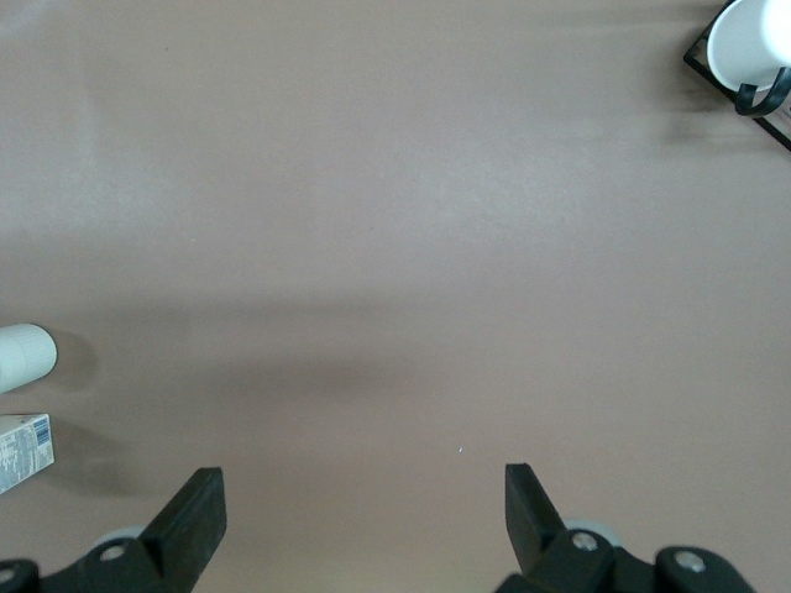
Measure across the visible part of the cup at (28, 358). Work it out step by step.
Real size: about 7.7 cm
Opposite edges: (28, 324), (28, 382)
Size in pixels = 382 - 324 = 58 px
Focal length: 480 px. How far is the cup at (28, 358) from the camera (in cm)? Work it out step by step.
Distance from the camera = focal length * real size / size in pixels = 480 * 7.7 / 58 = 63.7 cm
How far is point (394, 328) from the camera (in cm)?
62.3
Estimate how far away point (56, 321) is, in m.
0.644
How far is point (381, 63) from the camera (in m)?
0.578
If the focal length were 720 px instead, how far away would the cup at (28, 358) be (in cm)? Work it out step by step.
Distance from the camera = focal length * real size / size in pixels = 720 * 7.7 / 58 = 95.6 cm
